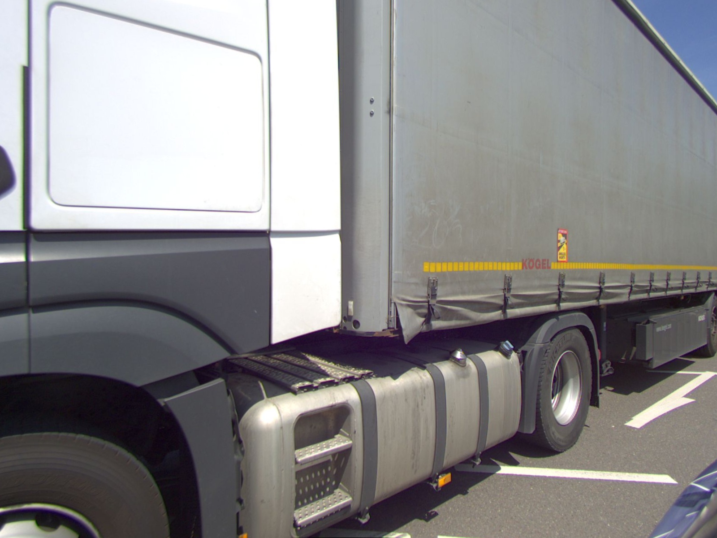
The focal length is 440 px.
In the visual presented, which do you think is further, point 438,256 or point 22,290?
point 438,256

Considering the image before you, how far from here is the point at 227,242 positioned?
1.61 m

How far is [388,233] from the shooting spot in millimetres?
2425

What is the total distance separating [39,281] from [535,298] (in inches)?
115

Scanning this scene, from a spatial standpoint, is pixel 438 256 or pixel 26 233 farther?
pixel 438 256

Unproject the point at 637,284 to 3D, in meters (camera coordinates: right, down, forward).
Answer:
(2.85, 0.15, 4.63)

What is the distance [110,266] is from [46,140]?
0.39 metres

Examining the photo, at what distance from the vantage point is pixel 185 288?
1505 millimetres

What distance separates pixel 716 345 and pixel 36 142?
9520 mm

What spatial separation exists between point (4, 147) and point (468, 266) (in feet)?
7.13

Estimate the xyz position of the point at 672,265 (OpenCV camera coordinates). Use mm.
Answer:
(3965, -41, 5715)

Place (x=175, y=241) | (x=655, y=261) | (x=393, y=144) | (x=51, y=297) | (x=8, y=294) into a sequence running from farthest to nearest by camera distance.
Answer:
(x=655, y=261) → (x=393, y=144) → (x=175, y=241) → (x=51, y=297) → (x=8, y=294)

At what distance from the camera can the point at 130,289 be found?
54.9 inches

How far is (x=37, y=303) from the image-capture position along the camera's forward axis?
126 cm

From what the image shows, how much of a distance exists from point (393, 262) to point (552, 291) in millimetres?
1808

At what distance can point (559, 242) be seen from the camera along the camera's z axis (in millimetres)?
3434

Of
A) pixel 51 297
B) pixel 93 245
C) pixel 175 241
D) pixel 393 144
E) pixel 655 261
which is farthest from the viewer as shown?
pixel 655 261

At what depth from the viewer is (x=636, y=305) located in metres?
6.63

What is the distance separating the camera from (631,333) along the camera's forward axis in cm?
549

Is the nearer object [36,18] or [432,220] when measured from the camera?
[36,18]

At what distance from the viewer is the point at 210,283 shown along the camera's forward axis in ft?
5.12

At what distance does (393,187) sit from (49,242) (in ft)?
4.32

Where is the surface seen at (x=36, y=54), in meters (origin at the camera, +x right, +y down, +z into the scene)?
(-0.92, -0.59, 1.24)
